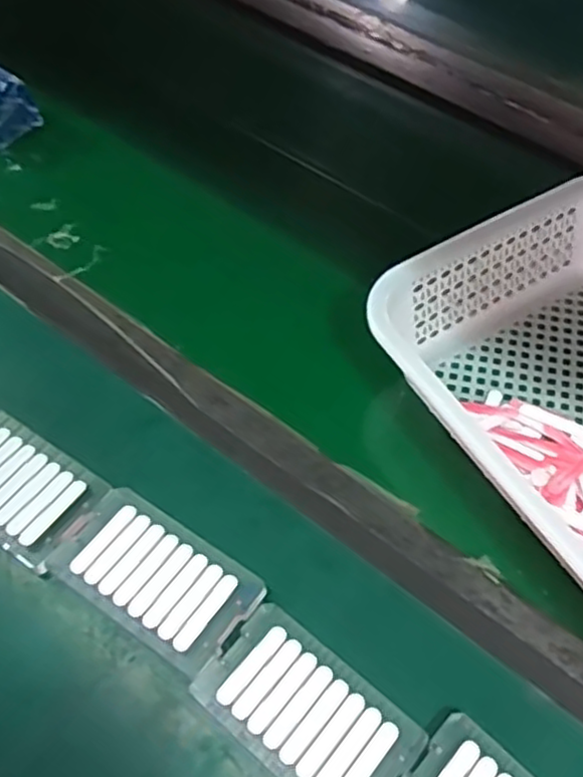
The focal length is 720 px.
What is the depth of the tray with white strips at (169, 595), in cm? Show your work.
Edge pixels: (83, 525), (230, 634)
Real size ≈ 11.3 cm
Size in pixels = sqrt((230 - 83)^2 + (634 - 525)^2) = 183 px
Depth = focal length * real size / size in pixels = 720 * 11.3 / 183 = 44.5 cm
